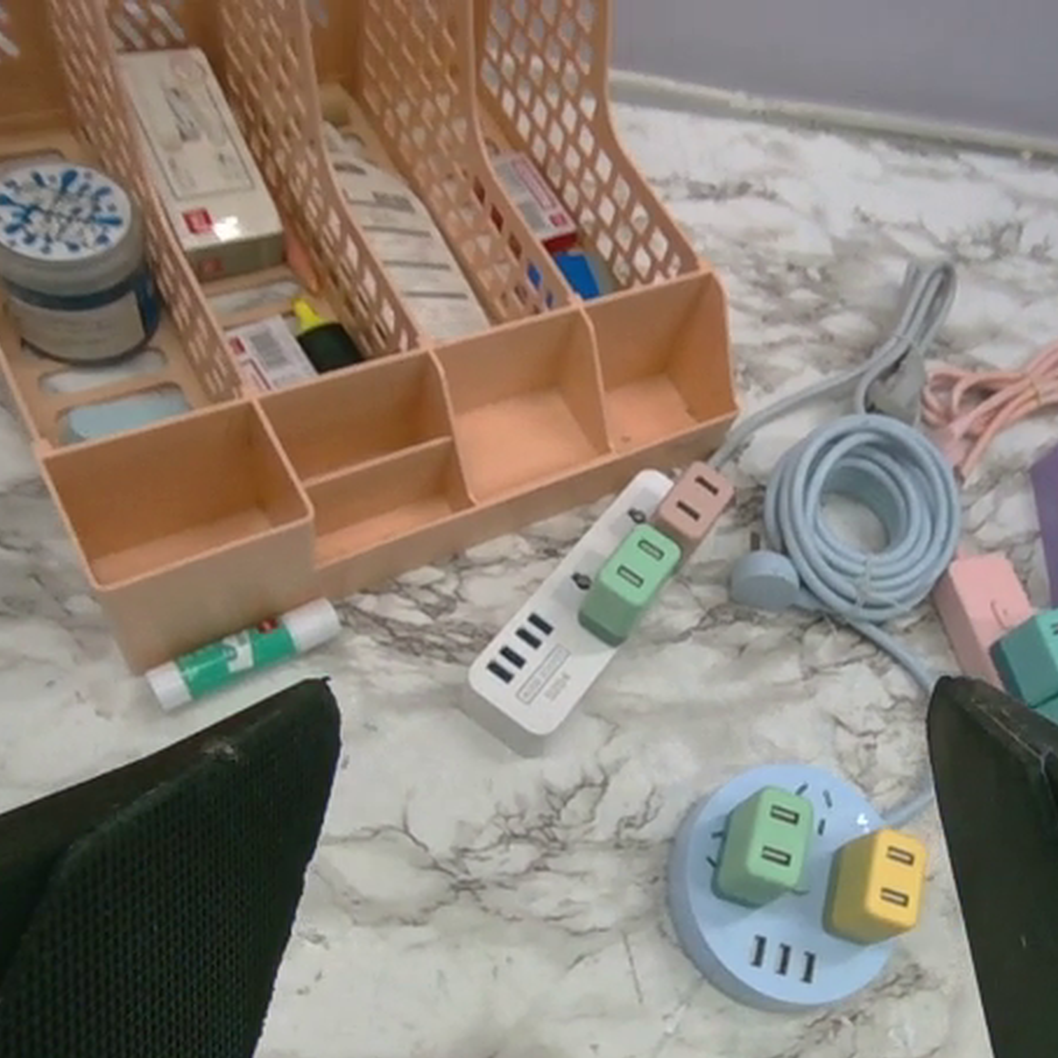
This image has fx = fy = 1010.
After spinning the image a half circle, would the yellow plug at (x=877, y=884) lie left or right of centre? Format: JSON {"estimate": "left"}
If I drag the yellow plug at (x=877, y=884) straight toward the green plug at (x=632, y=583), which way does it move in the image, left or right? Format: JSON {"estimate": "left"}
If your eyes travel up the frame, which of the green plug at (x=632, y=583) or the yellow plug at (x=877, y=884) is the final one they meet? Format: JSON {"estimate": "the green plug"}
